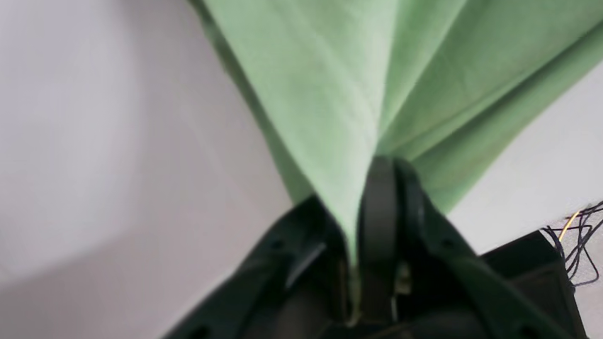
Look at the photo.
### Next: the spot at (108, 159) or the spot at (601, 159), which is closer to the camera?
spot at (601, 159)

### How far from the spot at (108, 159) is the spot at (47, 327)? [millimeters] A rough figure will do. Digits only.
115

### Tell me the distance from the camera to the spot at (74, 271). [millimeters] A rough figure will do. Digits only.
208

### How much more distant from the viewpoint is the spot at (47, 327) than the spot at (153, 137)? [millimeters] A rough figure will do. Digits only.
53

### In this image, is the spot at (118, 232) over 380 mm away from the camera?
No

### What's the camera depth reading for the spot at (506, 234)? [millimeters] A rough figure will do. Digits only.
165

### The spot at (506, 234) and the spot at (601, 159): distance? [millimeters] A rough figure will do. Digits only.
51

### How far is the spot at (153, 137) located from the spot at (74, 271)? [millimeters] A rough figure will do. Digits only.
89

